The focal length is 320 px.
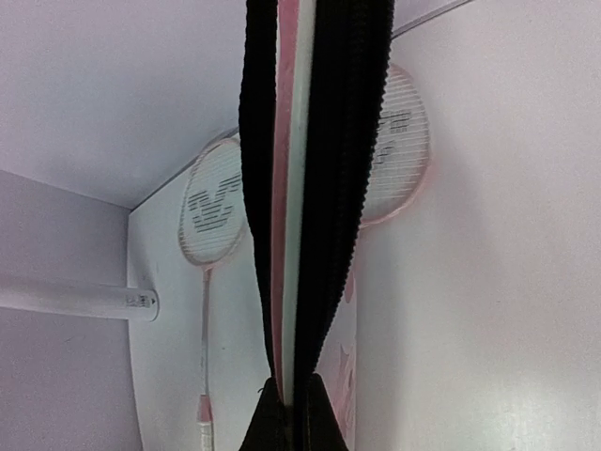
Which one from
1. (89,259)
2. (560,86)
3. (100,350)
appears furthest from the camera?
(89,259)

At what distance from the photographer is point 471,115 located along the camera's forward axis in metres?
0.33

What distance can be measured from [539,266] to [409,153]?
198 mm

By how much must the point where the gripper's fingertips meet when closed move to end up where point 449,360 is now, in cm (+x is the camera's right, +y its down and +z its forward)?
(16.3, 8.8, 19.8)

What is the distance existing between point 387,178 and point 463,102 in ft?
0.45

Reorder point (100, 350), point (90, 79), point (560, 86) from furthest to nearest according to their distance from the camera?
point (100, 350), point (90, 79), point (560, 86)

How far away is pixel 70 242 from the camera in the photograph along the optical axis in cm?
63.6

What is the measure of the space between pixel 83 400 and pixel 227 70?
0.71 meters

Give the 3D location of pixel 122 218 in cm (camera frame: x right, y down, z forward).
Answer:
(-45.6, -2.0, 77.8)

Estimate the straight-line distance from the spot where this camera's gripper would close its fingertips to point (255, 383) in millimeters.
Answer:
382

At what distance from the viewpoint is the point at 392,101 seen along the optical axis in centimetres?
39.6

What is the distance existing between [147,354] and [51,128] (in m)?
0.51

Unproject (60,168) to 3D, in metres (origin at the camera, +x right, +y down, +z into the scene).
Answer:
(-0.524, -0.129, 0.588)

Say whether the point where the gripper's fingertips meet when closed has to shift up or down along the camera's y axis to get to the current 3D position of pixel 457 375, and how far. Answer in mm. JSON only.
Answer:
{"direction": "down", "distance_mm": 103}

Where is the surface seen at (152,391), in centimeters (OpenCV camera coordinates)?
(-29.8, 34.8, 57.6)

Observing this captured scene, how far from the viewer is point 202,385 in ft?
1.61

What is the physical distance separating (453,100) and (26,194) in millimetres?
848

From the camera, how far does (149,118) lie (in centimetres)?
53.6

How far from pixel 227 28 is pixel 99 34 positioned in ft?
0.63

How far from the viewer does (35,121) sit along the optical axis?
0.45 m

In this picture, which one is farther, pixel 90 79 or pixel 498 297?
pixel 90 79

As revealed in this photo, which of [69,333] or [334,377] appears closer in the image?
[334,377]

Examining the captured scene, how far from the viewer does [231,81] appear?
0.50 metres

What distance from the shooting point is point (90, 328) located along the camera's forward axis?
23.78 inches

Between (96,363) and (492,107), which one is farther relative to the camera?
(96,363)

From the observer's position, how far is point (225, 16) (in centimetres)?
38.1

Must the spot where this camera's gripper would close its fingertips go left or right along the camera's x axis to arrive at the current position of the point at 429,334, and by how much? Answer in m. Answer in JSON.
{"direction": "right", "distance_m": 0.145}
